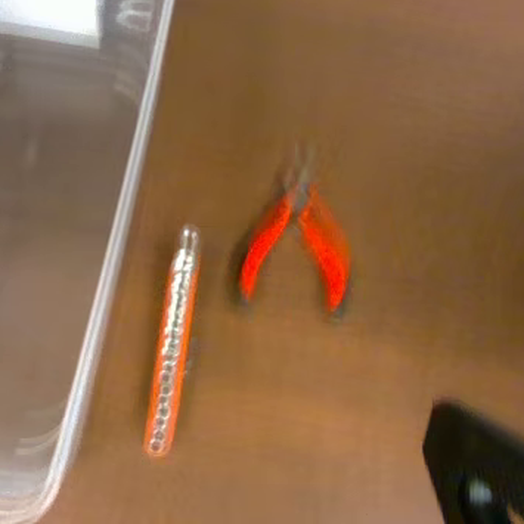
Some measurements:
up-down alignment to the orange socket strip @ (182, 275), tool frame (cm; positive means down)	7
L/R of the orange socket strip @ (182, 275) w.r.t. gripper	left
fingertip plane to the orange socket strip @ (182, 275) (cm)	20
